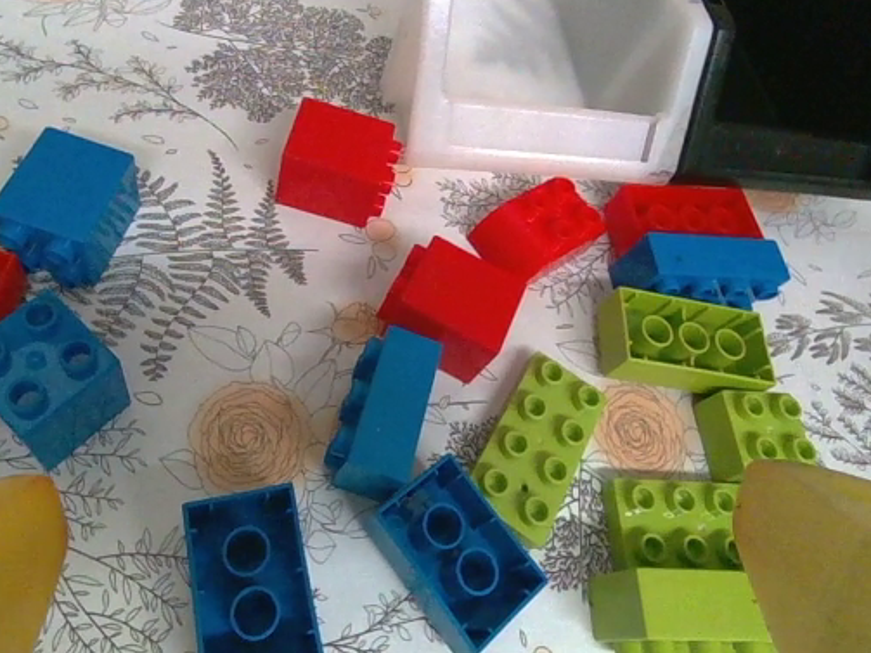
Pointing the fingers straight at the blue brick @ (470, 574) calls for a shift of 2 centimeters to the right and 11 centimeters down.
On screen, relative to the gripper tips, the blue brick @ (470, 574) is lower.
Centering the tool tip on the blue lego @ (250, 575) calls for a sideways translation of 4 centimeters to the left.
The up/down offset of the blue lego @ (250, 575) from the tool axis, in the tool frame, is 9 centimeters down.
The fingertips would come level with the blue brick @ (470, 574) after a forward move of 7 centimeters.
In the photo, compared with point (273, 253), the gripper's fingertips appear lower.
